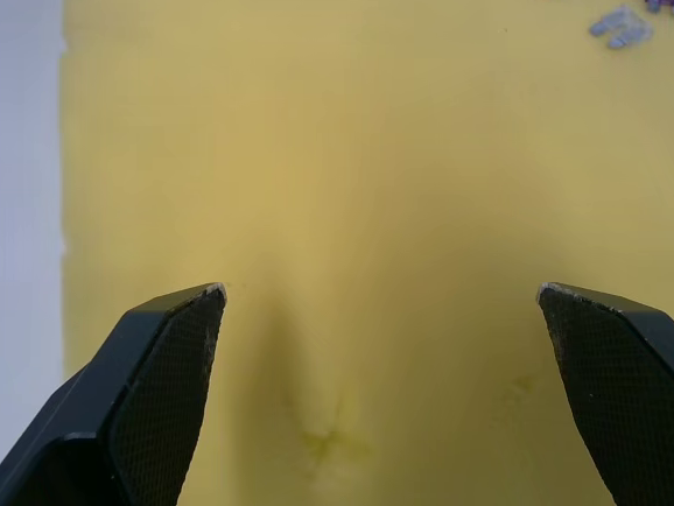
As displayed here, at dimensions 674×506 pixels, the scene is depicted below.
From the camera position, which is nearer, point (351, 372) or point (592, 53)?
point (351, 372)

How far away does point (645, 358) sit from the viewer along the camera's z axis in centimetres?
6.6

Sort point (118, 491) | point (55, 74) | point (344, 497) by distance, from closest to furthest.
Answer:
point (118, 491) → point (344, 497) → point (55, 74)

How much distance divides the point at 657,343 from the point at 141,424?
0.075 m

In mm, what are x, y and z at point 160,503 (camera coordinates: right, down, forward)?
(-26, 37, 67)

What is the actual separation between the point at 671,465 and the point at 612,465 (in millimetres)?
14

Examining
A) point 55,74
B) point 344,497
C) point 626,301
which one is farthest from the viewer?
point 55,74

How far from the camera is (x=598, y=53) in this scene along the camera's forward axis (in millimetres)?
179

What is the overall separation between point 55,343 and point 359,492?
3.60 inches

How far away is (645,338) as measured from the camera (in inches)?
2.65

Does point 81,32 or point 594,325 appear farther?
point 81,32

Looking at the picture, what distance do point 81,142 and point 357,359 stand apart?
11.8cm

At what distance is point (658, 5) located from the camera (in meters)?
0.188

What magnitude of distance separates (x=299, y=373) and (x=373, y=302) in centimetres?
2.8

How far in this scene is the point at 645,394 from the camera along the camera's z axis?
6.7 centimetres

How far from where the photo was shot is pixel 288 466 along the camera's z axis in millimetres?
107

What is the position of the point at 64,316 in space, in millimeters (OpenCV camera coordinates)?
(-77, 18, 129)

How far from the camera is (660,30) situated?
185mm

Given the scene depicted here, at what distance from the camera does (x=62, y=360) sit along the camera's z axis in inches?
4.84

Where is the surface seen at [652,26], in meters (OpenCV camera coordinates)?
(0.129, -0.093, 0.186)

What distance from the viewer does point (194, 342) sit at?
0.081 meters
